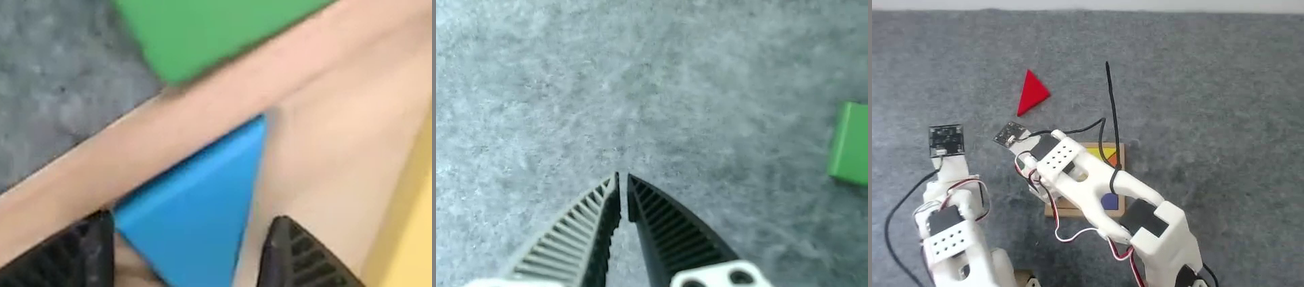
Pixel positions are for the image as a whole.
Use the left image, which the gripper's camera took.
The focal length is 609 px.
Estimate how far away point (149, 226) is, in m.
0.12
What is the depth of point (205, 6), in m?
0.10
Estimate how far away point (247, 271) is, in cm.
13.0
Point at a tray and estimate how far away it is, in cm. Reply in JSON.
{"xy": [64, 198], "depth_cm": 11.9}
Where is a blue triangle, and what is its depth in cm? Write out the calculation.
Position in the image: (200, 223)
Edges: (126, 198), (246, 226)
Span in the image = √((246 − 126)² + (226 − 198)²) = 123 px
Physical span ≈ 2.4 cm
Depth = focal length × physical span ÷ span in the image = 609 × 2.4 ÷ 123 = 11.9 cm
